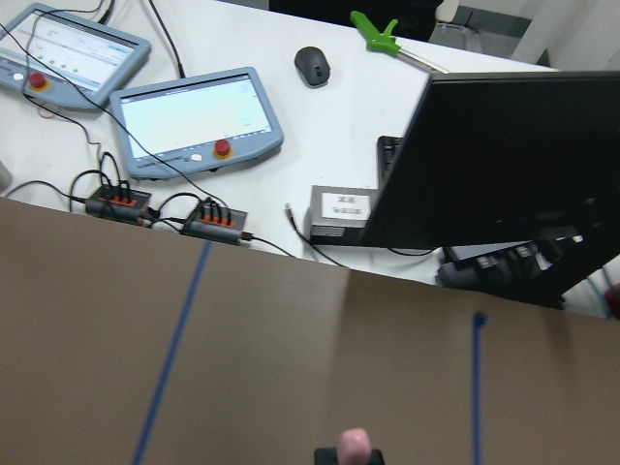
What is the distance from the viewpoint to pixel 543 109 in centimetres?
41.8

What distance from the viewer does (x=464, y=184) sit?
51.9cm

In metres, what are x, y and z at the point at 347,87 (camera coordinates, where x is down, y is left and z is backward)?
(-0.317, -0.080, -0.990)

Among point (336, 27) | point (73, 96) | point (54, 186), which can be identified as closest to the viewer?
point (54, 186)

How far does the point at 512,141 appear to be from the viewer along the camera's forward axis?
454 mm

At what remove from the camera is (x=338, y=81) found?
99.8cm

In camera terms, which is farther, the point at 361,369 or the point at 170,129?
the point at 170,129

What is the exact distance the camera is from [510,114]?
1.374 ft

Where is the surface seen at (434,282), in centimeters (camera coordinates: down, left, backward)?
(8.9, -21.4, -77.8)

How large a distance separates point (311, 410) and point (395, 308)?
0.598 feet

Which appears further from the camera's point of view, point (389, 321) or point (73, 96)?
point (73, 96)

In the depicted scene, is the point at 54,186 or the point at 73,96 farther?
the point at 73,96

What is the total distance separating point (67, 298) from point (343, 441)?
1.794ft

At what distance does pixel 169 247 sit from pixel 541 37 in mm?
2016

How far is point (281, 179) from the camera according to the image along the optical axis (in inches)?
33.60

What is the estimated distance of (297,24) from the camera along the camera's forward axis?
3.545ft

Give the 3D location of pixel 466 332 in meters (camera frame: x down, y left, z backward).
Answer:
(0.143, -0.218, -0.630)

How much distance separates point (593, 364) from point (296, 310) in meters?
0.422

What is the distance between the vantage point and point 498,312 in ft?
2.129

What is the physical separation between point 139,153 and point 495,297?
653 millimetres

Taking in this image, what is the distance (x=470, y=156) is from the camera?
469 millimetres

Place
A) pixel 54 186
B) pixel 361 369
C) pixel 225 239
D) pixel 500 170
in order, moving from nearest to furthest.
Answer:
pixel 500 170, pixel 361 369, pixel 225 239, pixel 54 186

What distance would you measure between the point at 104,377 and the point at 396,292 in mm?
404
